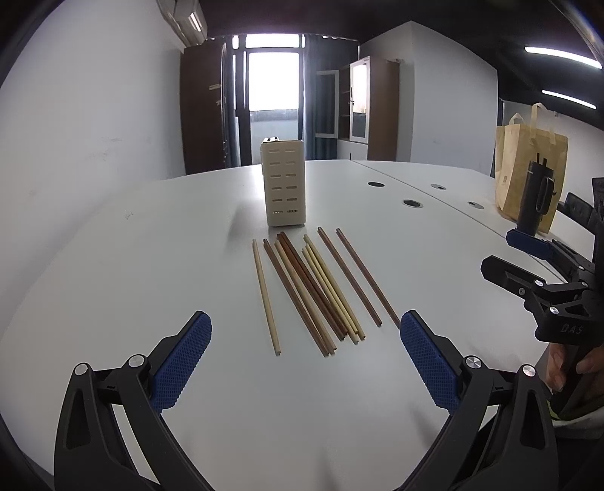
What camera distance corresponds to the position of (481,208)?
0.590m

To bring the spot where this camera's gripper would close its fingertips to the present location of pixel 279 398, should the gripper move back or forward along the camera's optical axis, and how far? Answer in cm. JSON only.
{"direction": "forward", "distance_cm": 2.8}

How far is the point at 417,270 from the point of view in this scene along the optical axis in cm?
30.8

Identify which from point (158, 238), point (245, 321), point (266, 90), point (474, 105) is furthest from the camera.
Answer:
point (266, 90)

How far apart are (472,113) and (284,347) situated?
3.252 metres

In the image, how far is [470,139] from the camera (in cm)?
212.4

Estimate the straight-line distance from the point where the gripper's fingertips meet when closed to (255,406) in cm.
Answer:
10.2

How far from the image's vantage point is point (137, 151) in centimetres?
102.6

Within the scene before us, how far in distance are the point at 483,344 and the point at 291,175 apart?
0.385 m

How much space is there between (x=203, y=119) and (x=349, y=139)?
67.64 inches

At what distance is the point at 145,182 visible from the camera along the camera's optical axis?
116.7 cm

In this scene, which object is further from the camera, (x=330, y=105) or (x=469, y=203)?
(x=330, y=105)

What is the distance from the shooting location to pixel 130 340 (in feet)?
0.618

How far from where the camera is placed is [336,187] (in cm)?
66.7

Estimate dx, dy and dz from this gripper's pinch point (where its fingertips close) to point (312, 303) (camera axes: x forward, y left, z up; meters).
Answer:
(0.130, -0.007, -0.028)

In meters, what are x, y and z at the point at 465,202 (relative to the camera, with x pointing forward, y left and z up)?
(0.613, -0.519, 0.151)

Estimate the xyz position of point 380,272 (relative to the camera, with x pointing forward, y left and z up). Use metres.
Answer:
(0.308, -0.102, -0.032)

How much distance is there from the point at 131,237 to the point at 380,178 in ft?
2.611

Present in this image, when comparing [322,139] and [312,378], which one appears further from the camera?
[322,139]

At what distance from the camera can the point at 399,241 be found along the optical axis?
382mm

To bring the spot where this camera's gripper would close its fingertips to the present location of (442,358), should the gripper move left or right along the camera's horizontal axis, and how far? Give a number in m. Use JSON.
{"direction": "right", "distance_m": 0.049}

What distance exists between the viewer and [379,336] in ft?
0.702

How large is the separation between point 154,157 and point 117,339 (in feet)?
5.183

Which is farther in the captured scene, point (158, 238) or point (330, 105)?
point (330, 105)

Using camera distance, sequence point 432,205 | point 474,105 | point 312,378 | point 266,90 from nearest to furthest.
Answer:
1. point 312,378
2. point 432,205
3. point 474,105
4. point 266,90

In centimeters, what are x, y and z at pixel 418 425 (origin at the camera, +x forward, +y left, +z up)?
(12.7, -8.9, -14.0)

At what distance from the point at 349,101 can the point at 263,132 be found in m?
1.354
